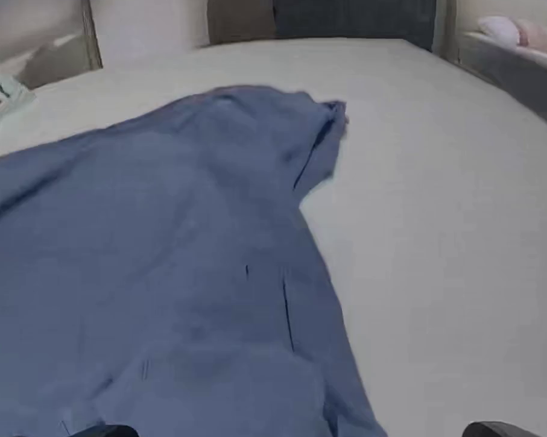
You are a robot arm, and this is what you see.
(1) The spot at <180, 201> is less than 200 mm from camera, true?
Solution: no
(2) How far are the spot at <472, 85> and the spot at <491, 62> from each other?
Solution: 1775 mm
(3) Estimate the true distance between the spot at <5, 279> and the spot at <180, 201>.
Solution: 184 mm
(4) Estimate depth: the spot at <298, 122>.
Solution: 390 mm
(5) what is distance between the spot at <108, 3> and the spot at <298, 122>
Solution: 2843 mm
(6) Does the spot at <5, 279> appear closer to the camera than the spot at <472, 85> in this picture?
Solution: yes
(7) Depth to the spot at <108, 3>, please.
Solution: 2253 mm
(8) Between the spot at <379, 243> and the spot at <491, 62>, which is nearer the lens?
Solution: the spot at <379, 243>
